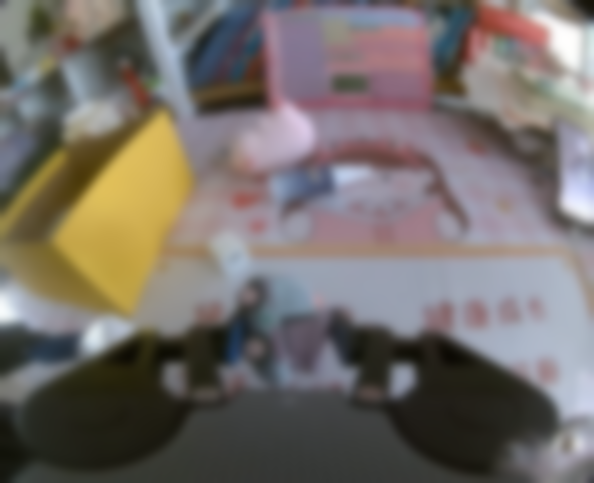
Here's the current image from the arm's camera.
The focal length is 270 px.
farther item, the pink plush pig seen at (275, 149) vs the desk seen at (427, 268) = pink plush pig
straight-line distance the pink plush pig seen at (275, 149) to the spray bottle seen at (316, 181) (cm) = 6.8
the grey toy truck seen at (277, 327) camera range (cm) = 12.1
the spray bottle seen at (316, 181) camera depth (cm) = 29.3
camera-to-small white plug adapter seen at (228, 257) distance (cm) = 24.8
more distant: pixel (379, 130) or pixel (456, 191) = pixel (379, 130)
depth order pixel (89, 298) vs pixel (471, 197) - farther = pixel (471, 197)
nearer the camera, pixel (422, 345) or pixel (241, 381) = pixel (422, 345)
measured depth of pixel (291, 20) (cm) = 40.1
